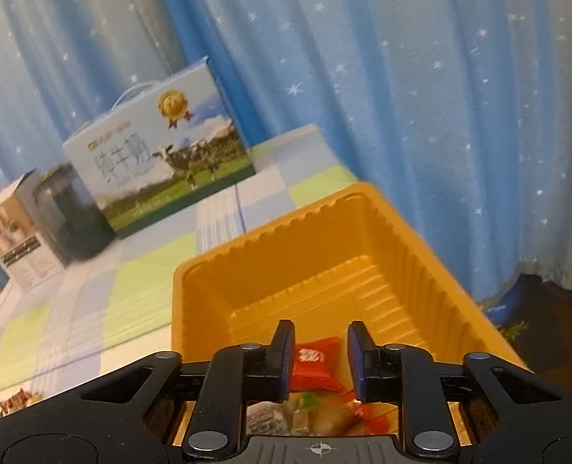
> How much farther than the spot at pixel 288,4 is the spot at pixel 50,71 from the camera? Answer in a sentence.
The spot at pixel 50,71 is farther by 103 mm.
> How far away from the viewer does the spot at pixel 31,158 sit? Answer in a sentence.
It's roughly 902 mm from the lens.
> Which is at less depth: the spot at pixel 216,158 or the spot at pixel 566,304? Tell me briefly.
The spot at pixel 216,158, by the look of it.
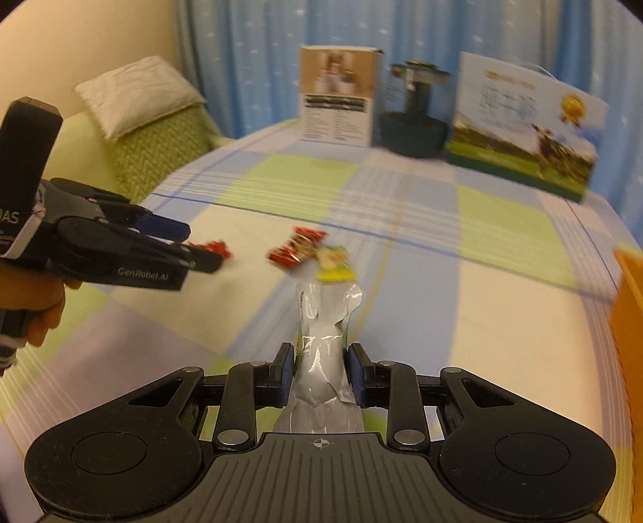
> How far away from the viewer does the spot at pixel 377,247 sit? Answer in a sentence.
It's roughly 279 mm from the lens.
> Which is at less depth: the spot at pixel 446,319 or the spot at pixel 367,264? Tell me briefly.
The spot at pixel 446,319, by the look of it.
